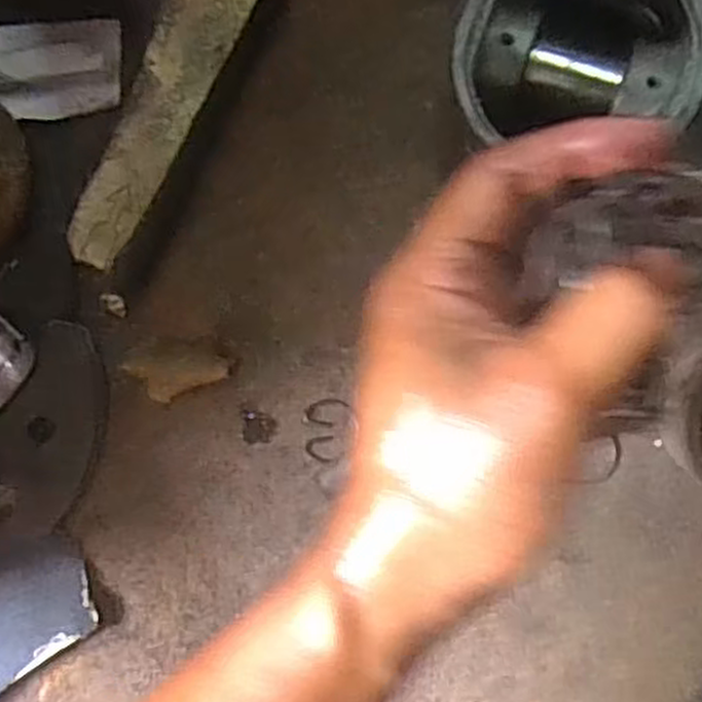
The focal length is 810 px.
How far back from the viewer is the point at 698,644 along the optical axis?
0.38 meters

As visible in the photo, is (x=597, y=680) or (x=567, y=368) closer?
(x=567, y=368)

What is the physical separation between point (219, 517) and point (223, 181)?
17.2cm

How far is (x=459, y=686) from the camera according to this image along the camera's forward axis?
0.39m

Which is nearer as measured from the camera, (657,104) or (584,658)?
(657,104)

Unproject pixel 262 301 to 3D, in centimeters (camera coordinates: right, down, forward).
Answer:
(-4.5, -2.5, 41.4)

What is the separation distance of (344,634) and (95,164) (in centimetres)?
29.9

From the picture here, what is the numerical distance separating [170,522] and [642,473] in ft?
0.78

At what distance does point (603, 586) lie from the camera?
387mm

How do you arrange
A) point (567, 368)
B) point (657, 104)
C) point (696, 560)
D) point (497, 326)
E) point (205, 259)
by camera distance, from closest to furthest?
point (567, 368) → point (497, 326) → point (657, 104) → point (696, 560) → point (205, 259)

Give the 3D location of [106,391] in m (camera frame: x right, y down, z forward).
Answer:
(-0.125, 0.021, 0.417)

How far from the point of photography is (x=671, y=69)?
31.5 centimetres

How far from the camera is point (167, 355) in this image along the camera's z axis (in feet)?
1.34

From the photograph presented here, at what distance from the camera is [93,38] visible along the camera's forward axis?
15.79 inches

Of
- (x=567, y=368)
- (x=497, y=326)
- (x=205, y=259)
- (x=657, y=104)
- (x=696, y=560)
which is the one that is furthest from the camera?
(x=205, y=259)

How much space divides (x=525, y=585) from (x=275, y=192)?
23.1cm

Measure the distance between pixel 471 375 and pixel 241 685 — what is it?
0.10 metres

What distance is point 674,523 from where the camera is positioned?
1.253 ft

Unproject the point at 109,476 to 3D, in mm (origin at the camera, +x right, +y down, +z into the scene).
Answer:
(-126, 65, 420)

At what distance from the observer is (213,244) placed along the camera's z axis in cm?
41.9

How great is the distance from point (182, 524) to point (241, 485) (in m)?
0.04

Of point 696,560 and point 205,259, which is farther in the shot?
point 205,259

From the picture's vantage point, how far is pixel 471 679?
0.39 meters
